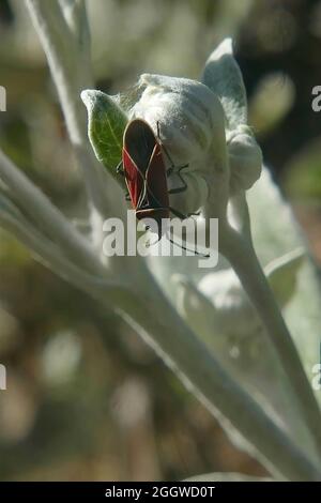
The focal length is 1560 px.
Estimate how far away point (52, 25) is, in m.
0.17
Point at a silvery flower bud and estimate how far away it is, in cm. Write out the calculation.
Pixel: (183, 132)
Edges: (169, 77), (200, 207)
Size in pixels = sqrt((200 - 169)^2 + (207 - 77)^2) = 134 px
Real size: about 1.2 cm
Depth = focal length * real size / size in pixels = 1560 * 1.2 / 134 = 14.0 cm
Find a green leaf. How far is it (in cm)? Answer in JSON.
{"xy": [105, 128], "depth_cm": 14.1}
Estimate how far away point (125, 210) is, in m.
0.17
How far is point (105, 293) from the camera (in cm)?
16.5
